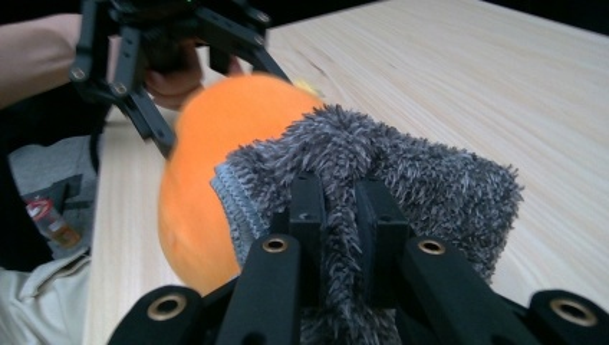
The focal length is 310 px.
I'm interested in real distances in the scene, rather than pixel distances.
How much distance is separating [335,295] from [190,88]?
0.22 m

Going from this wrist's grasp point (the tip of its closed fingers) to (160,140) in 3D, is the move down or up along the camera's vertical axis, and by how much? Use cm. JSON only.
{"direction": "up", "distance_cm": 2.3}

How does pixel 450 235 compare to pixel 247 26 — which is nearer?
pixel 450 235

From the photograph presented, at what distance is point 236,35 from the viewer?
19.8 centimetres

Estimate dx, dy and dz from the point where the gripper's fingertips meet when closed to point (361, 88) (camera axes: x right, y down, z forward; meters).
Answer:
(0.057, -0.103, 0.247)

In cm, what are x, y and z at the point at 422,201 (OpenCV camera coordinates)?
(3.6, 0.9, 9.3)

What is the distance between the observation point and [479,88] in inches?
13.22

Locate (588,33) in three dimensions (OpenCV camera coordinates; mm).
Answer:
(367, -179, 403)

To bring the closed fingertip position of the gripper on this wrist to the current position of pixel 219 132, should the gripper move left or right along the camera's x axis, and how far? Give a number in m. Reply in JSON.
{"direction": "left", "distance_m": 0.048}

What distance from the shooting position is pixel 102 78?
17.8 cm

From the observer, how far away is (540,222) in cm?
20.9

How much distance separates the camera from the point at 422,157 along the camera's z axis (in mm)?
94

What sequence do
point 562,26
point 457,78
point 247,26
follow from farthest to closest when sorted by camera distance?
1. point 562,26
2. point 457,78
3. point 247,26

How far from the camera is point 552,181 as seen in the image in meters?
0.23

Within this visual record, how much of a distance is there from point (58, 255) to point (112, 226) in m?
1.14

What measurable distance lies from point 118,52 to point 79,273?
0.25 metres

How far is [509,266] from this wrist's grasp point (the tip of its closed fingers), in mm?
149

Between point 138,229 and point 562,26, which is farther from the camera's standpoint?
point 562,26

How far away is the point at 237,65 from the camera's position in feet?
0.75

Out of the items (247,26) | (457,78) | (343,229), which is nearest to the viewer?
(343,229)

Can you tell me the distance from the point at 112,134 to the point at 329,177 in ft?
1.12

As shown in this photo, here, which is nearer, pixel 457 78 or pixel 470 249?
pixel 470 249

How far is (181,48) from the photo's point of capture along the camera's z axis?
0.23m

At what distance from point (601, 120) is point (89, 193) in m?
1.58

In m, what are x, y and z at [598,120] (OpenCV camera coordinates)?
(0.264, -0.047, 0.278)

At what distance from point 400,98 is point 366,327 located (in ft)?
0.98

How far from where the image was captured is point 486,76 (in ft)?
1.15
